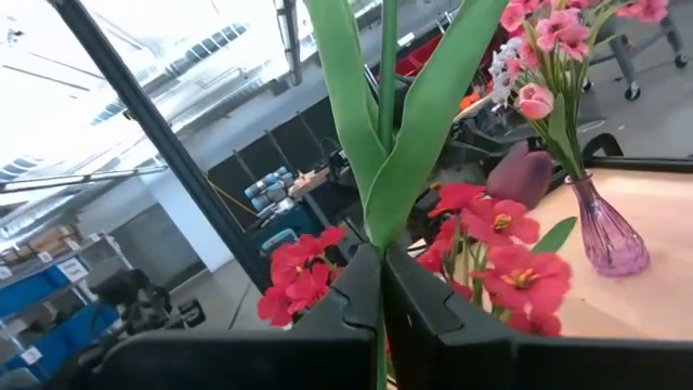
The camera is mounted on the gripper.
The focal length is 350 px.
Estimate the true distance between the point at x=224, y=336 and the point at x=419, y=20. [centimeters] ~472.1 centimeters
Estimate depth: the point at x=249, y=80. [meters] The camera is 4.381 meters from the point at x=249, y=80.
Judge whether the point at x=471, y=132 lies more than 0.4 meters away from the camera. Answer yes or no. yes
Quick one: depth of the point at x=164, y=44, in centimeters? Close to 352.9 centimeters.
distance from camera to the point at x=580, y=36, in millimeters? The depth is 330 millimeters.
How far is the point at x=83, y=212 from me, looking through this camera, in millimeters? It's about 4126 millimeters away.
